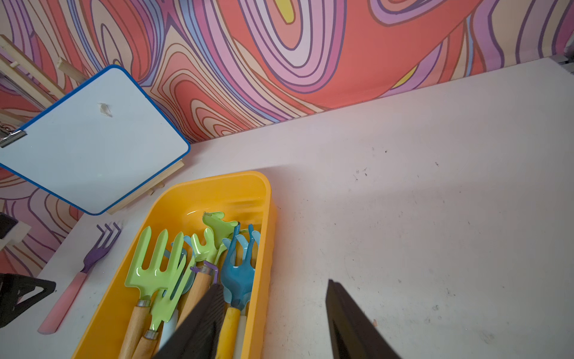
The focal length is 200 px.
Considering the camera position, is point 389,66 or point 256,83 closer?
point 389,66

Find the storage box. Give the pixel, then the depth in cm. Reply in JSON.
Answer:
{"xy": [264, 264], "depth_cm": 25.2}

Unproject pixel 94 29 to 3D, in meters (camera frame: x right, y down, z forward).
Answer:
(-0.423, -0.322, 0.463)

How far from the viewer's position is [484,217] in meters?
0.243

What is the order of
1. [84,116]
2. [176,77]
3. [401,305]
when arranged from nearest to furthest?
1. [401,305]
2. [84,116]
3. [176,77]

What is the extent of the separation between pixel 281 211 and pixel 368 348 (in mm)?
301

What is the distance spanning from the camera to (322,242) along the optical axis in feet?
0.977

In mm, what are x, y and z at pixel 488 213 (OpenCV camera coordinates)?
(257, 38, 245)

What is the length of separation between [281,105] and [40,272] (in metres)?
0.737

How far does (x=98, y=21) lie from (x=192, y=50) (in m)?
0.212

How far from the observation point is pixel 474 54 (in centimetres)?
37.1

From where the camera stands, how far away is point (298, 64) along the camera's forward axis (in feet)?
1.440

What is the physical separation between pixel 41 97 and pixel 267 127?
17.81 inches

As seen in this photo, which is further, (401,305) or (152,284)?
(152,284)

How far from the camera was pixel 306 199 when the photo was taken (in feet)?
1.161

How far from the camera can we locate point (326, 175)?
370mm

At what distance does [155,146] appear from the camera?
0.479 meters

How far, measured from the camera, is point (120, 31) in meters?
0.456
